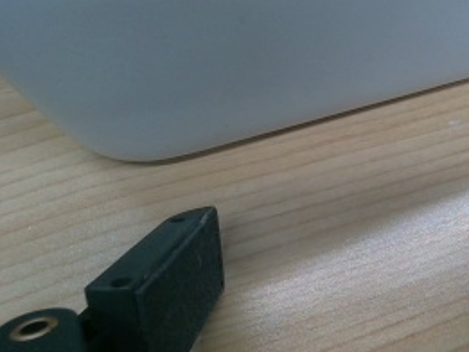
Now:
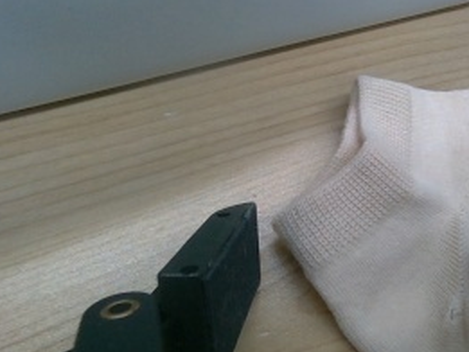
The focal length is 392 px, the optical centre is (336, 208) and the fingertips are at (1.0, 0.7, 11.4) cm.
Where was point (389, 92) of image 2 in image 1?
out of view
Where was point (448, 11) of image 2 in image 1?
out of view
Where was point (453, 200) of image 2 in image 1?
out of view
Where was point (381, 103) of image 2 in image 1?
out of view
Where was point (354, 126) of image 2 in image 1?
out of view
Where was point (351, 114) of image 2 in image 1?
out of view
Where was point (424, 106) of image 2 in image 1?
out of view
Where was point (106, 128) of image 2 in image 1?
[399, 134]
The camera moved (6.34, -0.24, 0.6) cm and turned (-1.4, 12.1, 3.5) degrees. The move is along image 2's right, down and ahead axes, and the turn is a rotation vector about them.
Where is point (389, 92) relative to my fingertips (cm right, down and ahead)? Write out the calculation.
Match in image 1: out of view, so can't triangulate
Depth by eye: about 12.6 cm
Right of the camera = (x - centre x) * depth / focal length = (389 - 336) * 12.6 / 392 = 1.7 cm
Down from the camera = (y - centre y) * depth / focal length = (92 - 208) * 12.6 / 392 = -3.7 cm
From the fingertips = (right, down, depth) - fingertips = (1.7, -3.7, 12.6) - (1.0, 0.7, 11.4) = (0.7, -4.4, 1.2) cm
Is that point where the fingertips would close? no
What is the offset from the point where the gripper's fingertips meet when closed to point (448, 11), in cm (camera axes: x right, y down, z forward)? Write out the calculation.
Match in image 1: out of view, so can't triangulate
Depth by eye: about 17.7 cm
Right of the camera = (x - centre x) * depth / focal length = (448 - 336) * 17.7 / 392 = 5.1 cm
Down from the camera = (y - centre y) * depth / focal length = (11 - 208) * 17.7 / 392 = -8.9 cm
From the fingertips = (right, down, depth) - fingertips = (5.1, -8.9, 17.7) - (1.0, 0.7, 11.4) = (4.1, -9.6, 6.3) cm
Is that point where the fingertips would close? no
